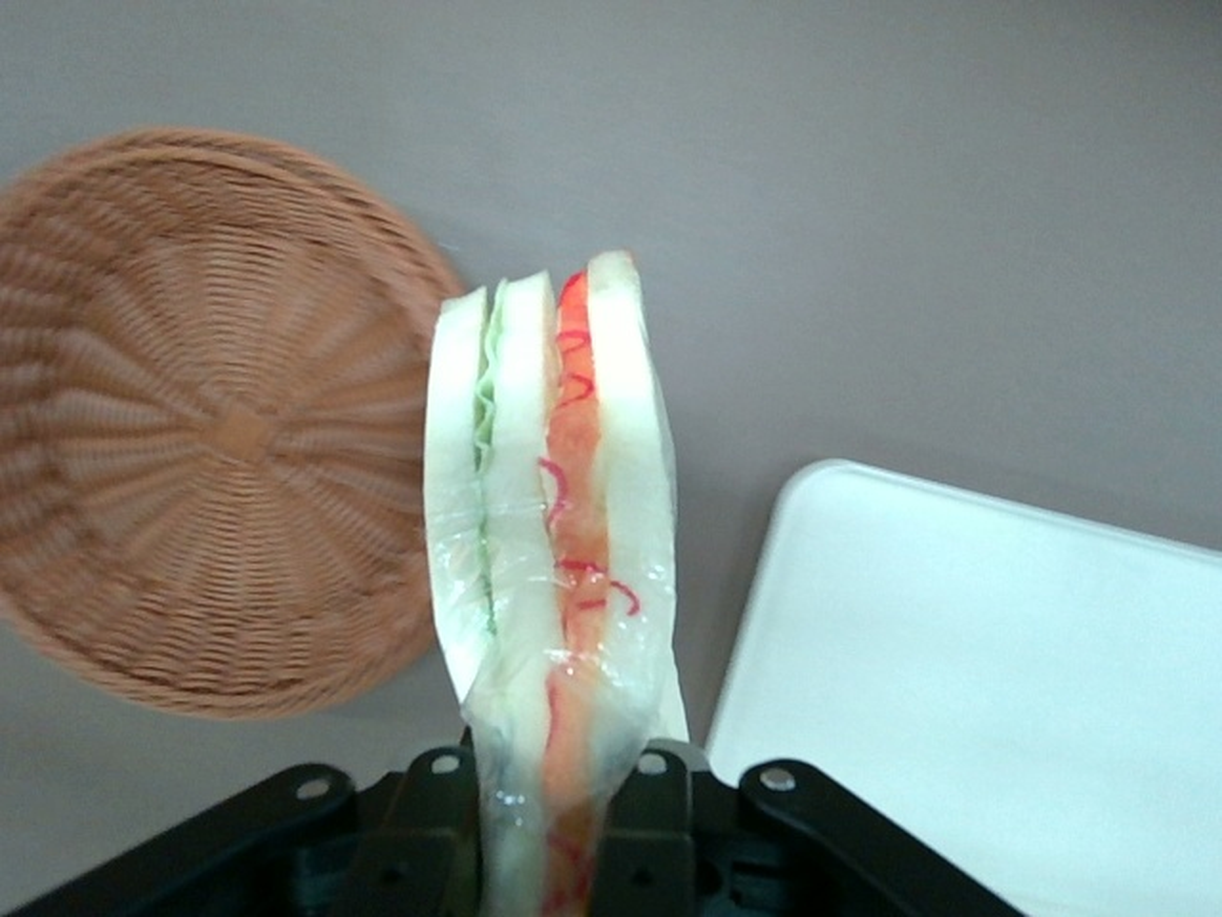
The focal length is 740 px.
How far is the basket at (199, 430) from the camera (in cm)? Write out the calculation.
Real size: about 29.1 cm
Edges: (231, 134), (231, 717)
Size in the image = 717 - 134 = 583 px
Depth = focal length * real size / size in the image = 740 * 29.1 / 583 = 36.9 cm
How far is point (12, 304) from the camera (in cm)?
36.8
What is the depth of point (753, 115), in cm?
39.5
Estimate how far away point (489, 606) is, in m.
0.132
